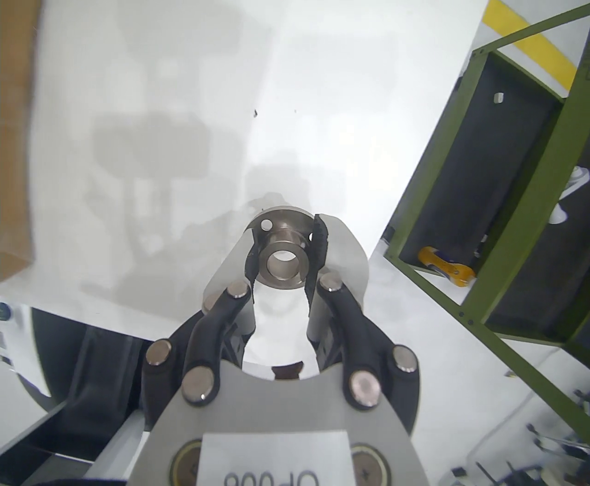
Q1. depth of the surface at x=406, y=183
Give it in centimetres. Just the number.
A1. 16.5

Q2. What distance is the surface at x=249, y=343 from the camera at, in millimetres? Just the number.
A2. 206

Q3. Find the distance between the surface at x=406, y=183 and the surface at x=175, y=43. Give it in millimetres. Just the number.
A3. 179

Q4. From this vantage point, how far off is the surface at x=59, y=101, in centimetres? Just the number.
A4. 13.1

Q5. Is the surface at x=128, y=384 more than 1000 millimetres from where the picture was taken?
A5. nope

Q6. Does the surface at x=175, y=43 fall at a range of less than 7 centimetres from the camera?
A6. nope

